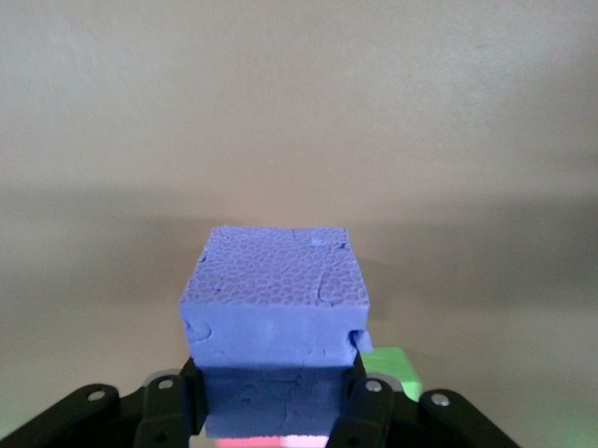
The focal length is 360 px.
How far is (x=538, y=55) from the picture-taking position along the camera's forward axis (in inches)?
12.09

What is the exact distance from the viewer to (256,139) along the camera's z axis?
1.046ft

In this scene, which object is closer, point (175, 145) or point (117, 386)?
point (175, 145)

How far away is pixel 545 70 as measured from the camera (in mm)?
311

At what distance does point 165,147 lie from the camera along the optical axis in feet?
1.045

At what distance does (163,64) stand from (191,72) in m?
0.023

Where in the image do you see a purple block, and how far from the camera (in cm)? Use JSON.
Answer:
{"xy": [272, 299], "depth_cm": 11.3}

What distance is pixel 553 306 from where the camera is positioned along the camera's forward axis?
0.371 m

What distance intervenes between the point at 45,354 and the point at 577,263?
1.796 ft

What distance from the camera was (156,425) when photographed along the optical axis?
0.089 metres

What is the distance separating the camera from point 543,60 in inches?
12.13

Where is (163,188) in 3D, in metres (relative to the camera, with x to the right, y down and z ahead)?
(-0.125, -0.036, 0.328)

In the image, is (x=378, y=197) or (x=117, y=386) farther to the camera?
(x=117, y=386)

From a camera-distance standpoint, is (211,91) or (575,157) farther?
(575,157)

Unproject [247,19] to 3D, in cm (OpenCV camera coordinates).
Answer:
(-4.5, -17.1, 29.4)

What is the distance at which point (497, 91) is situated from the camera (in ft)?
1.030

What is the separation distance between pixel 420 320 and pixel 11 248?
1.326 feet

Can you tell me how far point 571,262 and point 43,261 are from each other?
51.6 cm

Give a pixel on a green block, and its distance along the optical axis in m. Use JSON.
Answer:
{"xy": [392, 365], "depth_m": 0.344}
